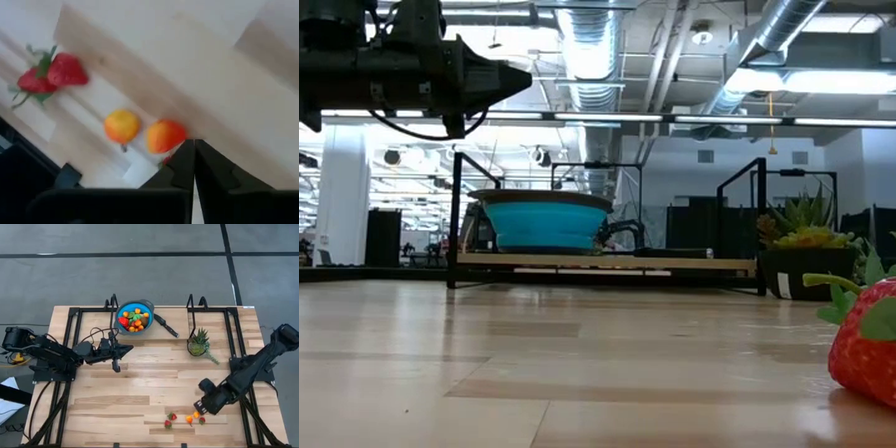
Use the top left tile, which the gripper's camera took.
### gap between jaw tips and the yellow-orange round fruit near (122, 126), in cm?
That's about 9.3 centimetres.

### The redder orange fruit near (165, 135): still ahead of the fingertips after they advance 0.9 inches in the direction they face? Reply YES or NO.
YES

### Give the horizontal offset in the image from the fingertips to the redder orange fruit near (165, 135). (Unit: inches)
0.7 inches to the left or so.

